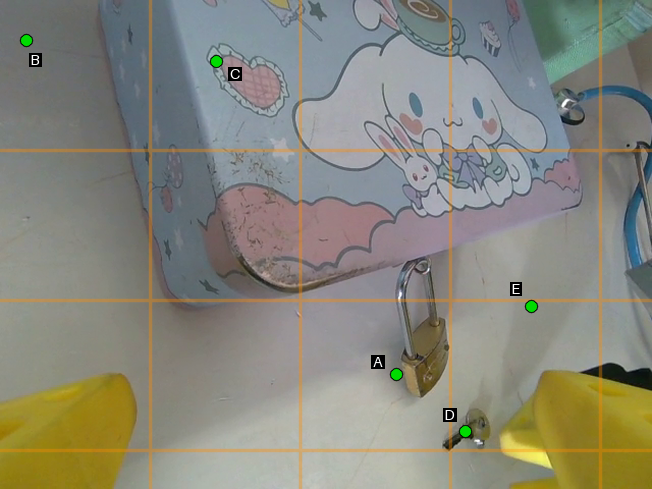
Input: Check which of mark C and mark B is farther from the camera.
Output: mark B
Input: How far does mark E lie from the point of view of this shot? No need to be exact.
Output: 270 millimeters
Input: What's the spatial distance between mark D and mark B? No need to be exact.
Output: 253 millimeters
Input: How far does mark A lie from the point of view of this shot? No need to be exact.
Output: 193 millimeters
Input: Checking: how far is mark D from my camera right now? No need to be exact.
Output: 208 millimeters
